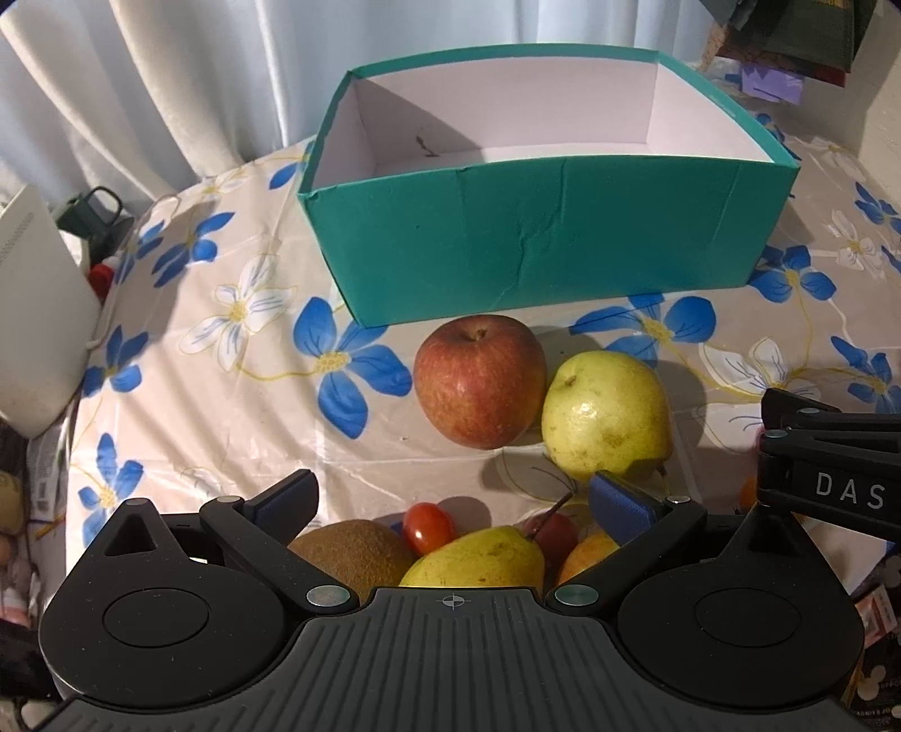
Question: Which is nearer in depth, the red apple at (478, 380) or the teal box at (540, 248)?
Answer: The red apple, by the look of it.

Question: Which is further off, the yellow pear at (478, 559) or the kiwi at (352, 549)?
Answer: I think the kiwi.

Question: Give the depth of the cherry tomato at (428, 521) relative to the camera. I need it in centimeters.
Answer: The camera is 18.4 cm from the cherry tomato at (428, 521).

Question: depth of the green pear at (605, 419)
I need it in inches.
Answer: About 6.5 in from the camera.

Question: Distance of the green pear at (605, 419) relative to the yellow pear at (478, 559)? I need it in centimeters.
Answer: That's roughly 7.6 cm.

